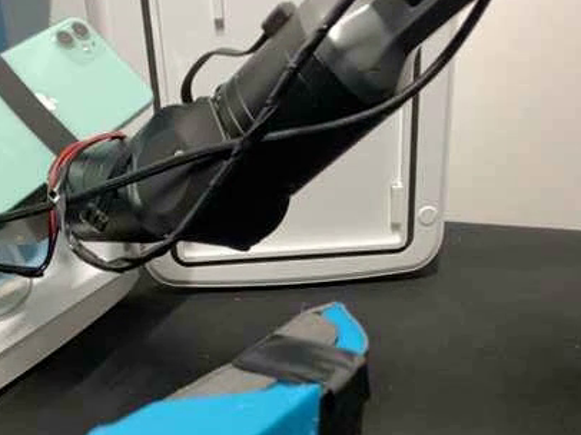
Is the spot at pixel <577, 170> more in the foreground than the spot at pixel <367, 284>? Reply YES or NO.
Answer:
NO
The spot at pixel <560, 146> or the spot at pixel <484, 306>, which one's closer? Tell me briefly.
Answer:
Going with the spot at pixel <484, 306>.
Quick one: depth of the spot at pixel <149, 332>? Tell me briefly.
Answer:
The depth is 49.2 cm.
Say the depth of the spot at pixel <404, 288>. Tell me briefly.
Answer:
Depth: 55.0 cm.
